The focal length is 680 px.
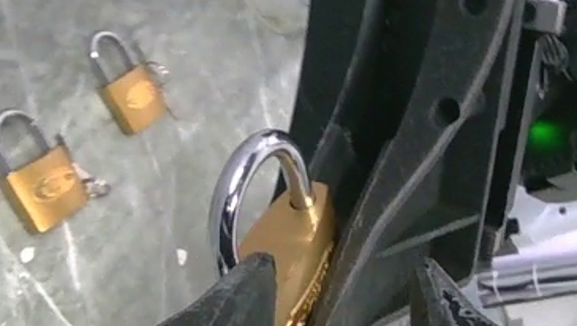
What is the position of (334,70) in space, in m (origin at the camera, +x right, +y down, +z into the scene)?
(0.015, -0.028, 0.212)

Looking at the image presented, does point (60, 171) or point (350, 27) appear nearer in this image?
point (350, 27)

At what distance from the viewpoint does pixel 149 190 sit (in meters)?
0.417

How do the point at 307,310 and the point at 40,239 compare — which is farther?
the point at 40,239

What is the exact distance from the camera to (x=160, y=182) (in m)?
0.427

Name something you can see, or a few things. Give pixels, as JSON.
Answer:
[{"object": "lock", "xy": [285, 253]}]

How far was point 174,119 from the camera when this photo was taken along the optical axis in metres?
0.451

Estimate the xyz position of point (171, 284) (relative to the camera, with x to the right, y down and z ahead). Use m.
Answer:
(-0.068, 0.072, 0.412)

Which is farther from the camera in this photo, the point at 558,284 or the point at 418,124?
the point at 558,284

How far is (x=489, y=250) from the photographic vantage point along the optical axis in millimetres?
233

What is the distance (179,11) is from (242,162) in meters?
0.349

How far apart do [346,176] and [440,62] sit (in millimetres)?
45

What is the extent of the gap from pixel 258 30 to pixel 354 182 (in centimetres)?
37.3

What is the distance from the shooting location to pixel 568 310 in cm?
110.4

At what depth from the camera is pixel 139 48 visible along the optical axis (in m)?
0.440

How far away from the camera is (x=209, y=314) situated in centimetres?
10.8

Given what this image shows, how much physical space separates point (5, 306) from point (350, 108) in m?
0.198

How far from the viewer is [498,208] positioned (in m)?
0.230
